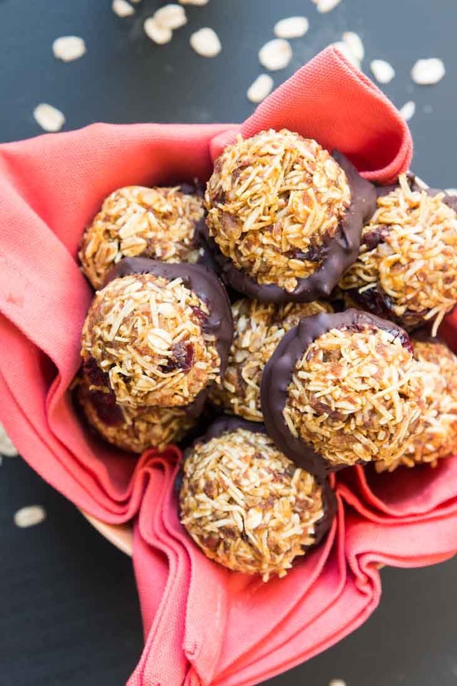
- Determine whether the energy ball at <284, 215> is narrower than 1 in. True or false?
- False
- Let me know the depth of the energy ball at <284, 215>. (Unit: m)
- 0.293 m
